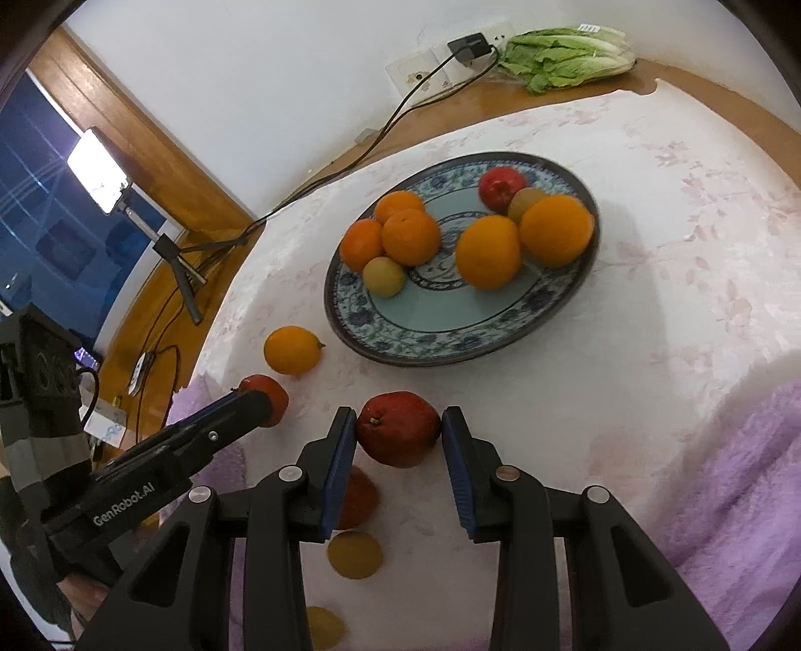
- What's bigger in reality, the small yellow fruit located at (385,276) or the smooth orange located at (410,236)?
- the smooth orange
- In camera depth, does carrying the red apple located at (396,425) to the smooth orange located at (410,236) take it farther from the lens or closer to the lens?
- farther
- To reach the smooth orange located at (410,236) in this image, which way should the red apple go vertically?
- up
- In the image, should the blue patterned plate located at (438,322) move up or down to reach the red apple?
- down
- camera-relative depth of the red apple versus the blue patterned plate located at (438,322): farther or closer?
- closer
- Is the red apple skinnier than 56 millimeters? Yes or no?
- yes
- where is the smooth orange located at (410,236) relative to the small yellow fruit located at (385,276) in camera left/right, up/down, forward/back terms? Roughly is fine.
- right: 14 millimeters, up: 22 millimeters, back: 8 millimeters
